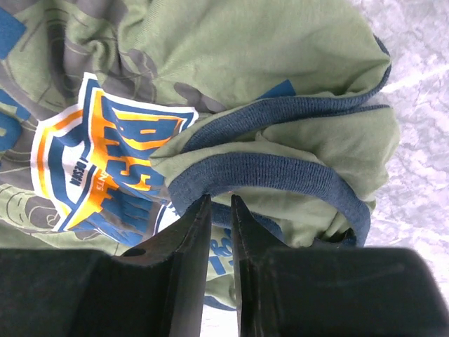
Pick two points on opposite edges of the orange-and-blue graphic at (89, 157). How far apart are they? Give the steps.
Actual size ≈ 7.2 cm
Endpoints: (34, 139), (163, 181)
Apparent size = √((163 − 34)² + (181 − 139)²) = 136 px
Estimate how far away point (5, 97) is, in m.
0.133
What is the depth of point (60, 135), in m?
0.122
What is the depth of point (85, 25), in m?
0.111
